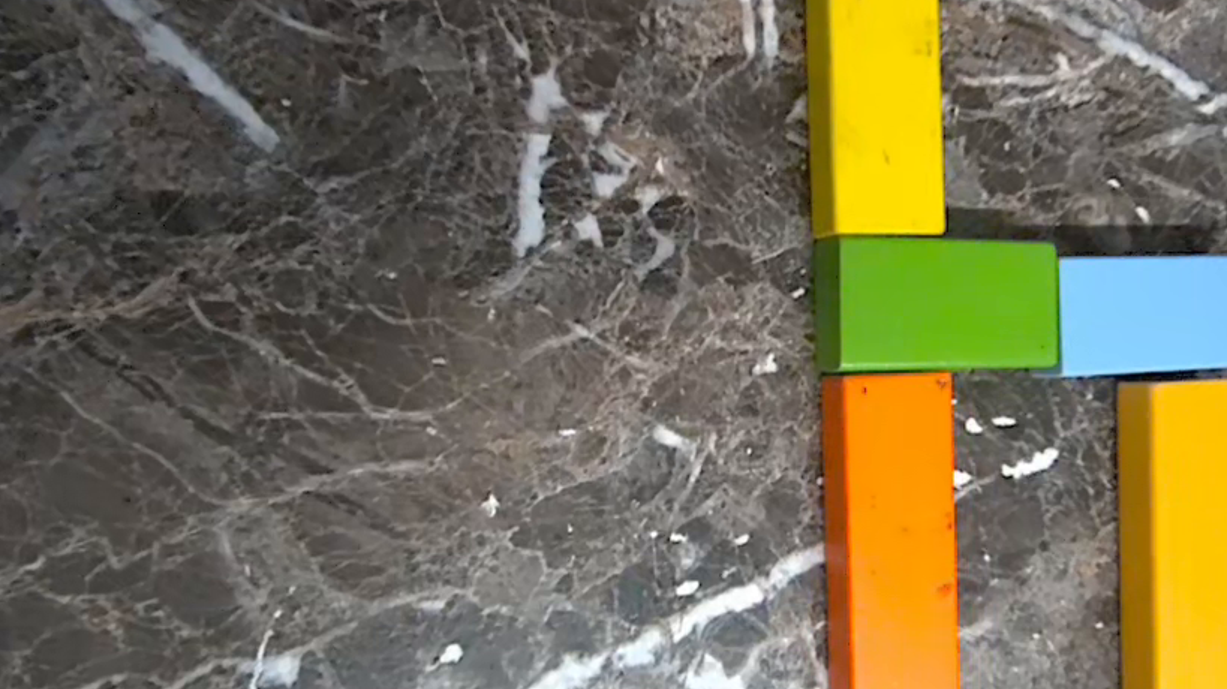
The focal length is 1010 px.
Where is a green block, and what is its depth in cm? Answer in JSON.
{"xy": [925, 303], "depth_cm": 24.1}
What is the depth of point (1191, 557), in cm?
26.8
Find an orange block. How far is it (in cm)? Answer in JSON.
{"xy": [884, 415], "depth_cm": 23.8}
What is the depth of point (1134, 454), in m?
0.27
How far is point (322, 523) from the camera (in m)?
0.21
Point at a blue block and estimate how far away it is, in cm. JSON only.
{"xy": [1154, 315], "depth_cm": 26.4}
